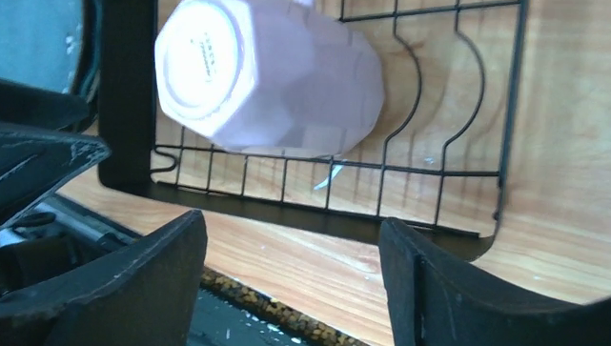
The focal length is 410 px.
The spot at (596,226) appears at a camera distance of two hundred sixteen millimetres.
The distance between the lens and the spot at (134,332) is eighty-nine millimetres.
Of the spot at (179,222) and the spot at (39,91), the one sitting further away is the spot at (39,91).
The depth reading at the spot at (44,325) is sixty millimetres.
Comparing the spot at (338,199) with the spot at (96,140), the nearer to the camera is the spot at (96,140).
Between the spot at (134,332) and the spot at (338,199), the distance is two hundred fifteen millimetres.
